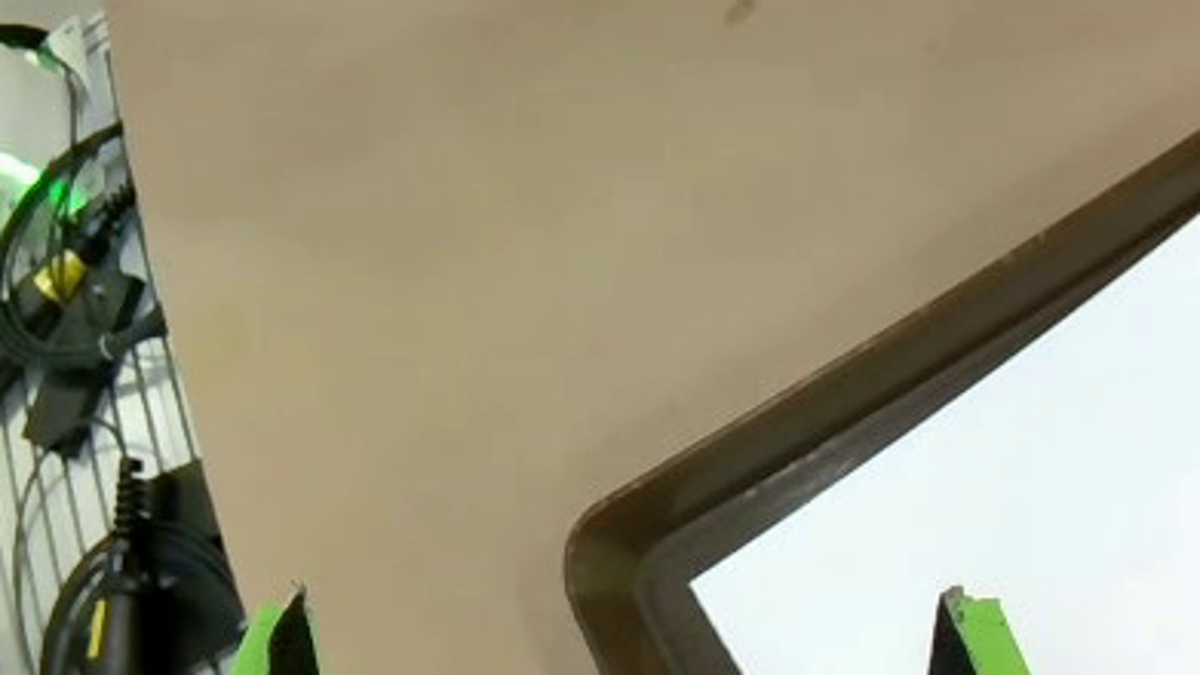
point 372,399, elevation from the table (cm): 0
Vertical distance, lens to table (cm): 44
